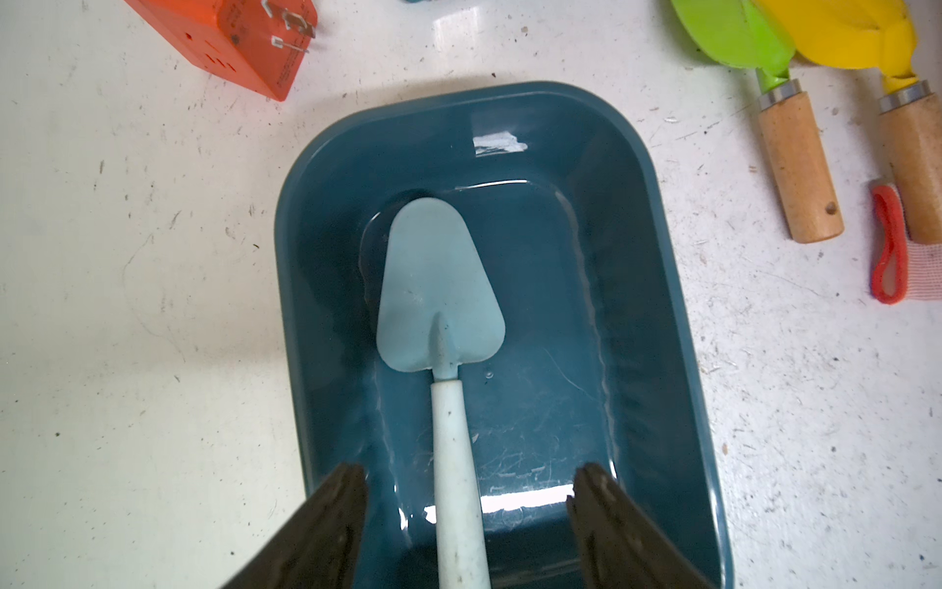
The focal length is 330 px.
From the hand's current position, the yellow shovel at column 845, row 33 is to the right.
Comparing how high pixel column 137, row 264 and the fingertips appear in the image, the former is higher.
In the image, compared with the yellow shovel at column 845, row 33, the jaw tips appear lower.
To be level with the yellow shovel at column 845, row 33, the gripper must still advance 18.0 cm.
